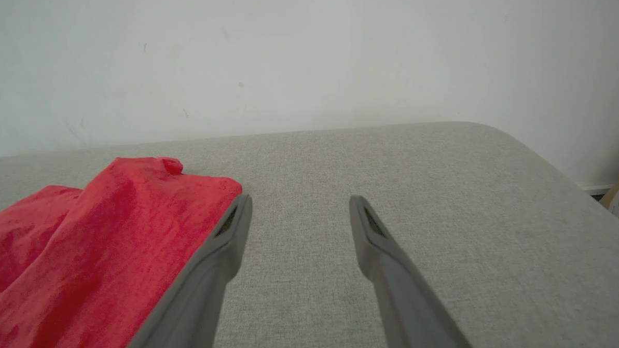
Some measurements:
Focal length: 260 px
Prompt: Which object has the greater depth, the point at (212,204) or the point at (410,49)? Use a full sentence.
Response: Comparing the point at (410,49) and the point at (212,204), the more distant object is the point at (410,49).

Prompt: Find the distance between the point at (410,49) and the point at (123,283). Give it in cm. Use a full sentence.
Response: The straight-line distance between the point at (410,49) and the point at (123,283) is 50.2 centimeters.

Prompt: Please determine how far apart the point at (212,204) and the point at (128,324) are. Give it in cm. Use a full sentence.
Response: As the crow flies, the point at (212,204) to the point at (128,324) is 10.6 centimeters.

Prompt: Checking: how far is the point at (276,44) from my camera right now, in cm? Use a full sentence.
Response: The point at (276,44) has a depth from the camera of 43.9 centimeters.

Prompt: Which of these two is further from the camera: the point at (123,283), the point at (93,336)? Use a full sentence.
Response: In this photo, of the point at (123,283) and the point at (93,336), the more distant one is the point at (123,283).

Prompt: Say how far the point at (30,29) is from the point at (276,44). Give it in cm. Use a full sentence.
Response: Between the point at (30,29) and the point at (276,44), the distance is 42.6 centimeters.

